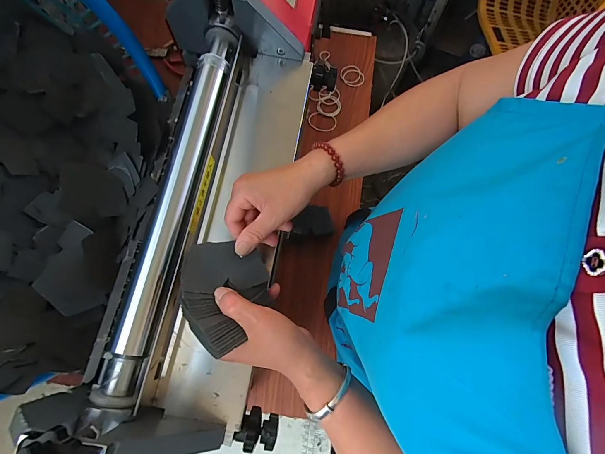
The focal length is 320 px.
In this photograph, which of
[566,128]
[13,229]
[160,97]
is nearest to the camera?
[566,128]

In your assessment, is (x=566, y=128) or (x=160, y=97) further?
(x=160, y=97)

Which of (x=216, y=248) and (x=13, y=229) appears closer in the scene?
(x=216, y=248)

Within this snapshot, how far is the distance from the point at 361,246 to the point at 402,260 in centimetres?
9.3

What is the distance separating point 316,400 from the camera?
0.962ft

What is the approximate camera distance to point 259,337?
286 millimetres

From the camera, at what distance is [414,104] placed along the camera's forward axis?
35.0 centimetres

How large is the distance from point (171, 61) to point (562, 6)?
4.547ft

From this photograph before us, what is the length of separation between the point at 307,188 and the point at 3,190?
16.17 inches

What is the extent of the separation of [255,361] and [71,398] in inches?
9.00

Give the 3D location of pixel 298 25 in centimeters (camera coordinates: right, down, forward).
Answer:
(-0.6, -32.7, 51.5)

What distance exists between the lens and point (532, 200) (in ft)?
0.566

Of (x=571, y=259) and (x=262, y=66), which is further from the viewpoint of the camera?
(x=262, y=66)

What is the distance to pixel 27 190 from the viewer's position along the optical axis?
1.475ft

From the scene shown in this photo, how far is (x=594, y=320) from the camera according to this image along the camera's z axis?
140 millimetres

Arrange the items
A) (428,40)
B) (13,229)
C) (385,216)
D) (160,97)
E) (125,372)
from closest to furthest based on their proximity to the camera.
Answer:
(385,216) < (125,372) < (13,229) < (160,97) < (428,40)

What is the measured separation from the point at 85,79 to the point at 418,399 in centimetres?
59.6

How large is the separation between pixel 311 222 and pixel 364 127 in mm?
266

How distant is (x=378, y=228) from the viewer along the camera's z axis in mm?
303

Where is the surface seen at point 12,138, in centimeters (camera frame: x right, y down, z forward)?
(-40.2, -12.3, 45.2)

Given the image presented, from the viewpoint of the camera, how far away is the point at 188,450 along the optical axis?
31.5 cm

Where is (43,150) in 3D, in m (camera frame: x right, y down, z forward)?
(-0.375, -0.111, 0.472)

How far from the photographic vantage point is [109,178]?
50.5 centimetres
